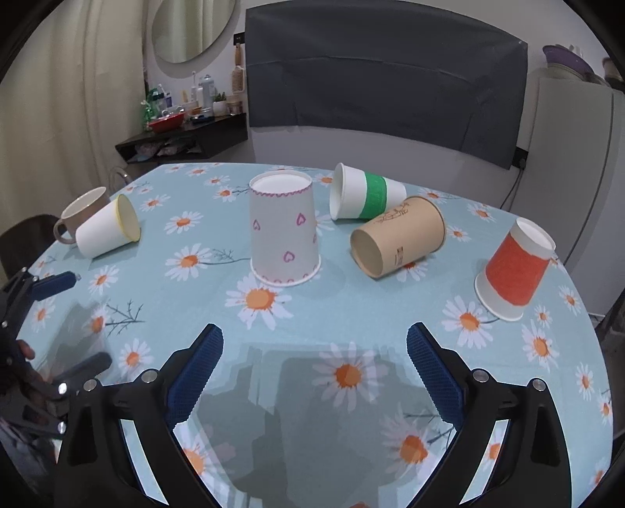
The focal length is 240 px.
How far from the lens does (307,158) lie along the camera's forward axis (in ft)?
3.23

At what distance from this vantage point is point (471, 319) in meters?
0.20

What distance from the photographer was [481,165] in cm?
74.8

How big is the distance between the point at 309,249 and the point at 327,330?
7.5cm

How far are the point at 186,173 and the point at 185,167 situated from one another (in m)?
0.05

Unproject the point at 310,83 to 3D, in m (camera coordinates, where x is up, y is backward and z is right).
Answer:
(0.703, -0.768, -0.006)

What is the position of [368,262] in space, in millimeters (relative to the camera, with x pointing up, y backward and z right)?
(-1, -234, 56)

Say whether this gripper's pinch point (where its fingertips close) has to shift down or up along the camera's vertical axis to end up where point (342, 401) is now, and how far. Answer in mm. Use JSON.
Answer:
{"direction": "down", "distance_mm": 61}

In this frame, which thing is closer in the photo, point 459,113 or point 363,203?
point 363,203

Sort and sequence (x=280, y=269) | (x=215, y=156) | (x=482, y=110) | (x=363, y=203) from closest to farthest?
(x=280, y=269) < (x=363, y=203) < (x=482, y=110) < (x=215, y=156)

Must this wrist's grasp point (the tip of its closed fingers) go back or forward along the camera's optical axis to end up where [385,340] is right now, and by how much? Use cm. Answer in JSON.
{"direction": "forward", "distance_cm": 5.3}

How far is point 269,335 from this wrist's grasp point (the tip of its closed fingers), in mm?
70

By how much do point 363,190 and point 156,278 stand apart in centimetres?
26.3

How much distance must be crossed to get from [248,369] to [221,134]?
958 mm

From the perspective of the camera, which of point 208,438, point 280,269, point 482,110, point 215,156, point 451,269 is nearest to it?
point 208,438

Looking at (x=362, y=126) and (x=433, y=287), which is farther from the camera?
(x=362, y=126)

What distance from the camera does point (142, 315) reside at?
189 millimetres

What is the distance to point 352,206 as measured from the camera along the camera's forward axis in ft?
0.93

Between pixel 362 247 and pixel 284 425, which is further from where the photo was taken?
pixel 362 247

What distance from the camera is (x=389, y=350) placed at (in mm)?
175

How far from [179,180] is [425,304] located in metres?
0.52

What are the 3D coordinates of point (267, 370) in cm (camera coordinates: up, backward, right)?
(-8.1, -16.2, -3.2)

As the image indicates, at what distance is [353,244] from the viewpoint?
0.24 m

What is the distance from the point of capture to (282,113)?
34.88 inches

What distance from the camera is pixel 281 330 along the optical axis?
0.19m

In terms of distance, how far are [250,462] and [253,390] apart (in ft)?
0.18

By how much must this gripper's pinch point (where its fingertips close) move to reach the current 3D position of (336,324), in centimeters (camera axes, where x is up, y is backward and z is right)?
(-1.7, -6.6, 1.9)
